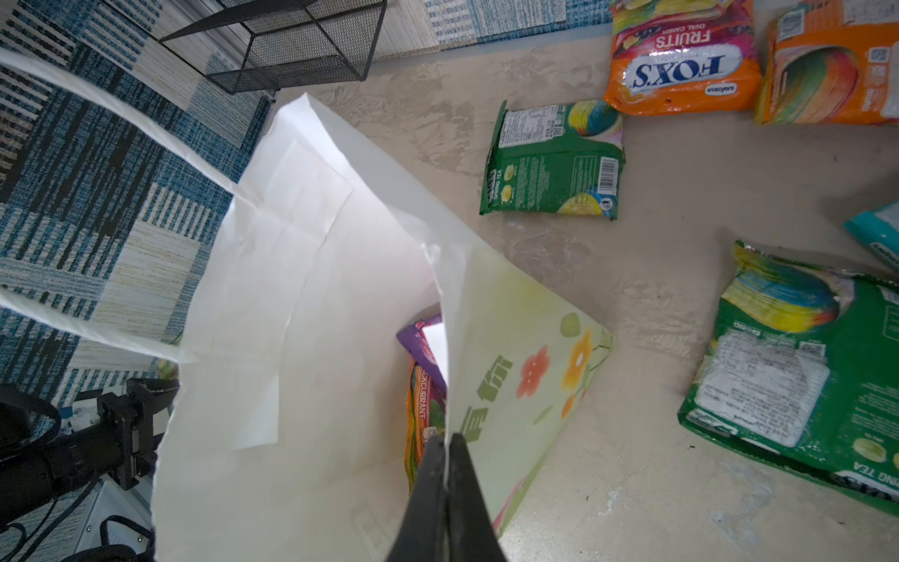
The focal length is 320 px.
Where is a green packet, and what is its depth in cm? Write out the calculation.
Location: (557, 155)
Edge pixels: (488, 154), (624, 160)
Size in the image = sqrt((624 - 488)**2 + (160 - 154)**2) = 136 px
Physical size ~ 14.6 cm
Distance = focal length * physical size / size in the image = 320 * 14.6 / 136 = 34.4 cm
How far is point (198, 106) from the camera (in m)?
0.62
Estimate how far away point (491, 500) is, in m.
0.12
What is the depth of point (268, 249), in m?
0.17
